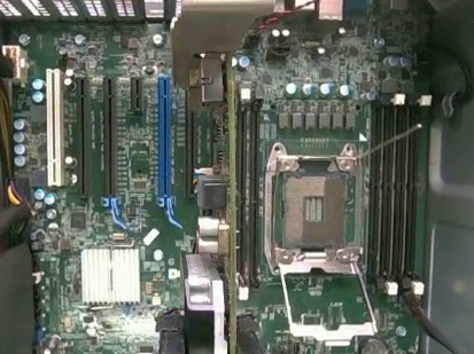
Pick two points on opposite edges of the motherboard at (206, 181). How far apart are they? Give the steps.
Actual size ≈ 31.5 cm
Endpoints: (18, 177), (425, 186)
Size in the image = √((425 - 18)² + (186 - 177)²) = 407 px
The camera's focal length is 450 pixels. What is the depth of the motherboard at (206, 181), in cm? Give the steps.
Distance from the camera = focal length · actual size / size in the image = 450 · 31.5 / 407 = 34.8 cm
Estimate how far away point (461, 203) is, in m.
0.319
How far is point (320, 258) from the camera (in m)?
0.350
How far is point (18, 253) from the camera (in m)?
0.306
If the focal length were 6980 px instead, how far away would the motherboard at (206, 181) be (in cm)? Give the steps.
Distance from the camera = focal length · actual size / size in the image = 6980 · 31.5 / 407 = 540.2 cm
